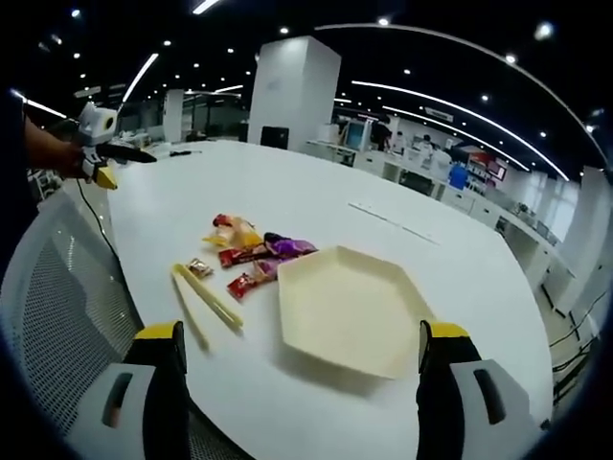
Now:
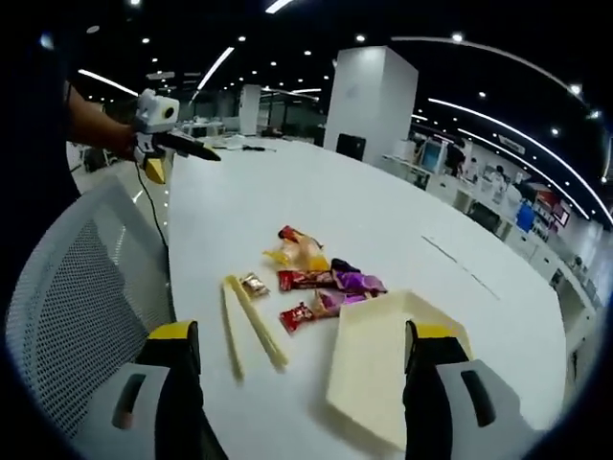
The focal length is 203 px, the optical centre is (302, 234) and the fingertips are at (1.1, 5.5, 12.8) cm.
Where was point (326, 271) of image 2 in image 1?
[260, 244]
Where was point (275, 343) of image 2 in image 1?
[228, 312]
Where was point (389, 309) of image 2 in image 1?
[323, 263]
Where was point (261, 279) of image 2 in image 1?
[205, 261]
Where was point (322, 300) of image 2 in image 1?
[261, 267]
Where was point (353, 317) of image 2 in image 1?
[291, 274]
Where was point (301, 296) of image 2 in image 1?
[242, 268]
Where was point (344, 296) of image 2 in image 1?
[279, 260]
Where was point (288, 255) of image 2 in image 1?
[224, 237]
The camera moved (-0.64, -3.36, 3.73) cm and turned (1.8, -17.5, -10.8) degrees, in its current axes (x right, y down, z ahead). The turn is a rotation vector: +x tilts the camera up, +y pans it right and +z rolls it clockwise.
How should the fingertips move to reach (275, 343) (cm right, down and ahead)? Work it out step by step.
In image 1: (228, 312)
Lens distortion: too large to triangulate
Depth by eye ≈ 19.5 cm
Right of the camera ≈ -3.0 cm
Down from the camera ≈ 11.9 cm
Offset = (right, down, depth) − fingertips = (-3.0, 11.9, 19.5) − (1.1, 5.5, 12.8) = (-4.1, 6.4, 6.7) cm
Is that point where the fingertips would close? no
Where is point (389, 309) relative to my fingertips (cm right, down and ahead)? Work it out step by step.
In image 1: (323, 263)
Lens distortion: too large to triangulate
Depth by eye ≈ 24.7 cm
Right of the camera ≈ 11.9 cm
Down from the camera ≈ 10.3 cm
Offset = (right, down, depth) − fingertips = (11.9, 10.3, 24.7) − (1.1, 5.5, 12.8) = (10.8, 4.8, 11.9) cm
Is that point where the fingertips would close? no
